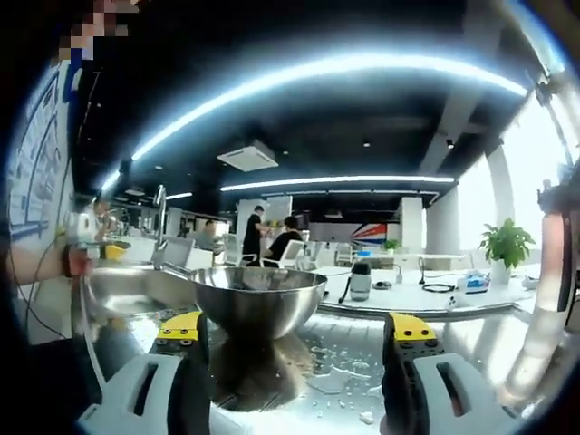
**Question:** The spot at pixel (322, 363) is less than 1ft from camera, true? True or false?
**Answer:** true

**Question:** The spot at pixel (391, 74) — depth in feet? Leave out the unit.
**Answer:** 4.3

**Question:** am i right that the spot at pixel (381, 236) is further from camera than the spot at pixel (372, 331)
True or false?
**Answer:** true

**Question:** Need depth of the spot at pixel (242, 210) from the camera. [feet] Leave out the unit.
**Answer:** 14.0

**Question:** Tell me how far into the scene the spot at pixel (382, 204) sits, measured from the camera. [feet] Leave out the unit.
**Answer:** 14.5

